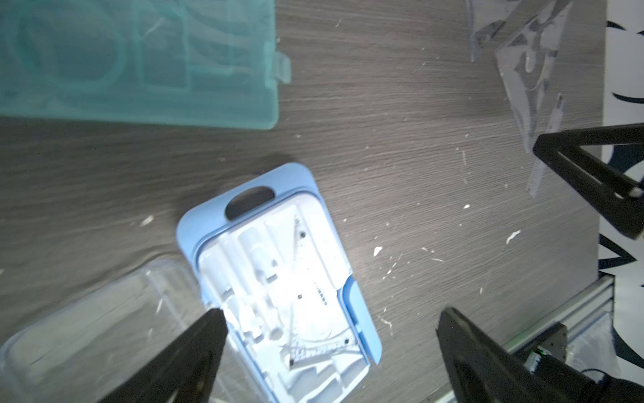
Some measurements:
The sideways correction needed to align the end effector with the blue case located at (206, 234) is 0.081 m to the left.
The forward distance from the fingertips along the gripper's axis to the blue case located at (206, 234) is 0.064 m.
